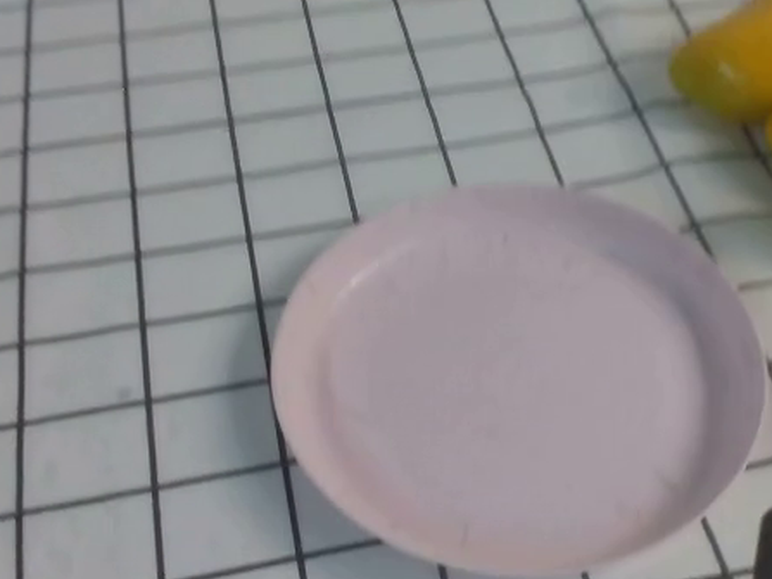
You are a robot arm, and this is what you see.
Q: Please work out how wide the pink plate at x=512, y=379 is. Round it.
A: 18 centimetres
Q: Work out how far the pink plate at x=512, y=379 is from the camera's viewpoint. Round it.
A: 40 centimetres
